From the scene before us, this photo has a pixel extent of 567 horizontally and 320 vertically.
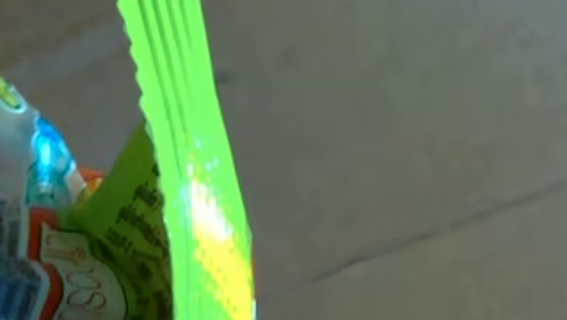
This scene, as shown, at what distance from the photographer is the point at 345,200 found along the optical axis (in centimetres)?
25.4

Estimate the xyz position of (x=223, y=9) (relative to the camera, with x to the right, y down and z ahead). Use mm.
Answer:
(-25, -61, 239)

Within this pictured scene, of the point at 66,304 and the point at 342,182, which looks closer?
the point at 66,304

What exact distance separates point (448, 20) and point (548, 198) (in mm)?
86

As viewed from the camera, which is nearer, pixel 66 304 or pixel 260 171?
pixel 66 304

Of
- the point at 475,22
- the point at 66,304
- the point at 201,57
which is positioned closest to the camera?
the point at 201,57

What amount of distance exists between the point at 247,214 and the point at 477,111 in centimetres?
10.4

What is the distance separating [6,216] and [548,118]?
0.712ft

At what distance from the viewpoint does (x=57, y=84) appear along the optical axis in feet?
0.81

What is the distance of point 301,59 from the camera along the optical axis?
9.56 inches

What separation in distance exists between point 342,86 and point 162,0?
182mm

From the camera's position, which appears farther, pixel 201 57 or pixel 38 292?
pixel 38 292

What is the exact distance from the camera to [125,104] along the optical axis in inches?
9.75

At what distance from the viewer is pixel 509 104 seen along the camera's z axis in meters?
0.25

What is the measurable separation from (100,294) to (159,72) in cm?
5.0

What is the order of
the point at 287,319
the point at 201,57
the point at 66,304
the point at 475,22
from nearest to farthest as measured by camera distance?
the point at 201,57 < the point at 66,304 < the point at 475,22 < the point at 287,319

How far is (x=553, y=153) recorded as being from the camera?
25.1cm

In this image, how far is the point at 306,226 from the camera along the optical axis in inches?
10.10

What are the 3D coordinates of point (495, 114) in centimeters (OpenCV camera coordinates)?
(8.5, -1.8, 24.8)

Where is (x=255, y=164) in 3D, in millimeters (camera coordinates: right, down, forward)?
(-13, 2, 251)

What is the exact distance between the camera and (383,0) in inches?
9.40

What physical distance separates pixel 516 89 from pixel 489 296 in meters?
0.09

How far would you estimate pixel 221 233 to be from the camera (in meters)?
0.07
